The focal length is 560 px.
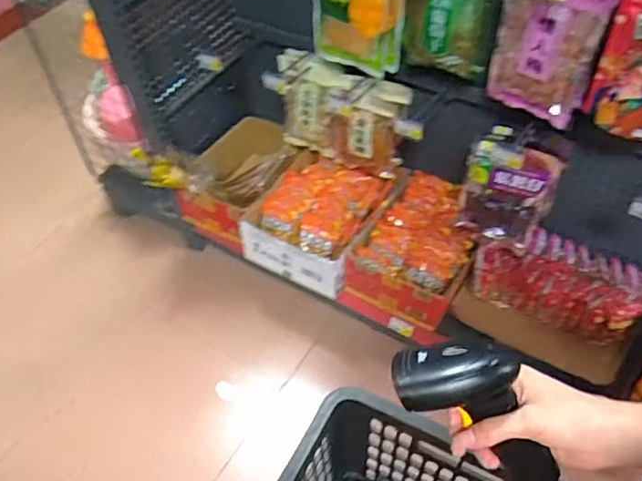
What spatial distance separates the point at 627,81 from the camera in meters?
0.95

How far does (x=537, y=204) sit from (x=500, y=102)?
0.22m

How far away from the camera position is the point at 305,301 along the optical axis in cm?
163.5

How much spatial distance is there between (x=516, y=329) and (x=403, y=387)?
1.06m

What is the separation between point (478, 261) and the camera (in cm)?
134.4

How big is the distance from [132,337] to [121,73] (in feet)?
2.27

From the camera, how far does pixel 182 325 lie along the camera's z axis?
156.0 cm

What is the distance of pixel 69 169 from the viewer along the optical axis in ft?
5.95

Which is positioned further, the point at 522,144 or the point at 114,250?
the point at 114,250

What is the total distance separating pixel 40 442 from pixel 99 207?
2.503ft

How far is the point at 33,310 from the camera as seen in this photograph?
1740 millimetres

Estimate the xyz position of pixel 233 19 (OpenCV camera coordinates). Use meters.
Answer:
(-0.220, -0.546, 1.454)

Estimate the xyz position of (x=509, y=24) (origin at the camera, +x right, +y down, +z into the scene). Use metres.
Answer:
(0.326, -0.370, 1.024)

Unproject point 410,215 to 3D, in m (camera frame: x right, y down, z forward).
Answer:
(0.228, -0.058, 1.443)

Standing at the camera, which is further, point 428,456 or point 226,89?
point 226,89

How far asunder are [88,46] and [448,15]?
34.68 inches

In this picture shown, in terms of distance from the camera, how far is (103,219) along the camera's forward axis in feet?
5.98

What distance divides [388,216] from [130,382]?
0.80 m

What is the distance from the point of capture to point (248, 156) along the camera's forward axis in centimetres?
180.1

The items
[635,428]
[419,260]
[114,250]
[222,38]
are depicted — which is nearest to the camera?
[635,428]

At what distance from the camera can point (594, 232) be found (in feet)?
4.37

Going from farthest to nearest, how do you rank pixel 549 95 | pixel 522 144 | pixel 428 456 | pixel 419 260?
pixel 419 260 → pixel 522 144 → pixel 549 95 → pixel 428 456
